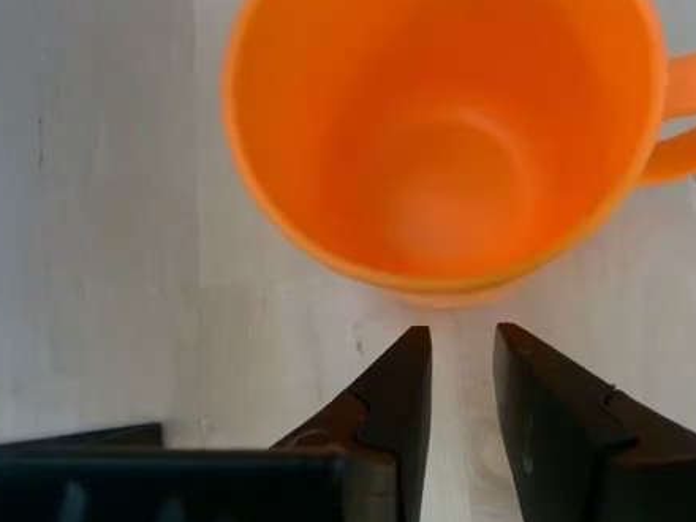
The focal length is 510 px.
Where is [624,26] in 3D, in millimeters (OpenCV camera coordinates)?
(57, -49, 100)

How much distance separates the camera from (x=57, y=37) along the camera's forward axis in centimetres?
23.7

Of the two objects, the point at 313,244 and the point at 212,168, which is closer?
the point at 313,244

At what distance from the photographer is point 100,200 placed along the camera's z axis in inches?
8.64

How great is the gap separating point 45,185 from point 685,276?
0.25 m

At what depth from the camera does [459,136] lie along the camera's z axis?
17.5cm

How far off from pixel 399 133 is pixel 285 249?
0.201ft

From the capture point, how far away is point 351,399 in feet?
0.23

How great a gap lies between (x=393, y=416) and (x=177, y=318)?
155mm

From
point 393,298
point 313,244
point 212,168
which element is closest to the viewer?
point 313,244

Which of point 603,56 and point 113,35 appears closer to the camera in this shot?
point 603,56

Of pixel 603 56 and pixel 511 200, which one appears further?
pixel 511 200

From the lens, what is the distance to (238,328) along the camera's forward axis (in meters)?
0.20

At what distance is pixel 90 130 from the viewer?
0.740 feet

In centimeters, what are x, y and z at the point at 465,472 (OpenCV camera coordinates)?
(4.0, 7.2, 17.1)

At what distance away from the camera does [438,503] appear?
0.564ft

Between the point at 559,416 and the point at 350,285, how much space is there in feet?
0.42

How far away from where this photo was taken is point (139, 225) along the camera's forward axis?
21.4cm

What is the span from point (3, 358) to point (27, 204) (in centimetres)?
6.2

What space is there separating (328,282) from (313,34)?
9.3 centimetres

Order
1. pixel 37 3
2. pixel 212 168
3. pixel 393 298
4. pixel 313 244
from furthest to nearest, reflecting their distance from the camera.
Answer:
1. pixel 37 3
2. pixel 212 168
3. pixel 393 298
4. pixel 313 244

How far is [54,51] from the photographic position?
9.29 inches

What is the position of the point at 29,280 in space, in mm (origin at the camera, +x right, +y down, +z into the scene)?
(-126, 8, 221)
